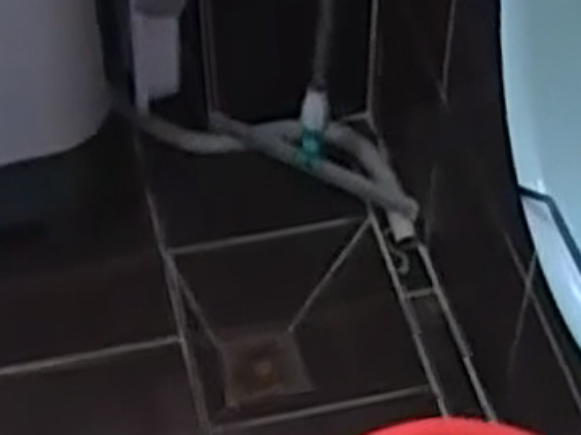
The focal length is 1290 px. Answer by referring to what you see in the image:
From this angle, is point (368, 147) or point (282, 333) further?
point (368, 147)

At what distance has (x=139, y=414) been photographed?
1705mm

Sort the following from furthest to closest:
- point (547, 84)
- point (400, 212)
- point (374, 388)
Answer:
1. point (400, 212)
2. point (374, 388)
3. point (547, 84)

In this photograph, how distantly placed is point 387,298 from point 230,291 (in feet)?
0.770

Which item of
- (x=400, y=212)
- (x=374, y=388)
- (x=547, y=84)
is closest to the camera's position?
(x=547, y=84)

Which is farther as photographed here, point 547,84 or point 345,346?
point 345,346

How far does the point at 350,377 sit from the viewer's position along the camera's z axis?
1761mm

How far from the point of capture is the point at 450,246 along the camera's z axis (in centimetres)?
181.4

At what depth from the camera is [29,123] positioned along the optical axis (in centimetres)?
173.4

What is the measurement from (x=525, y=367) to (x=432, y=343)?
0.477 feet

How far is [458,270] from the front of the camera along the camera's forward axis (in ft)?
5.951

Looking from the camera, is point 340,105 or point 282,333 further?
point 340,105

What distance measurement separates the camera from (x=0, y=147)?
1.745 meters

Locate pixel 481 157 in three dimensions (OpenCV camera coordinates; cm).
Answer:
(26.7, -8.3, 180.1)

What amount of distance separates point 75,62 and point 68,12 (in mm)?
89

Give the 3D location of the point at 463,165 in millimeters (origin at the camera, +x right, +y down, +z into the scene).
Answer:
(242, -72, 1803)

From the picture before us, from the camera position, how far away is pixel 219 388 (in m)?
1.693

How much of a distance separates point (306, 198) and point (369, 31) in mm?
264

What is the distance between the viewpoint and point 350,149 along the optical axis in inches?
76.48

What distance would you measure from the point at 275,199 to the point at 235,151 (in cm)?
10.0

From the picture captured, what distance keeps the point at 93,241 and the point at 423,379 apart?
59.0 cm

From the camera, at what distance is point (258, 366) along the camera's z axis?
5.602ft

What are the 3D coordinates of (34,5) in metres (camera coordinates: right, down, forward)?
(-0.316, -0.260, 1.635)
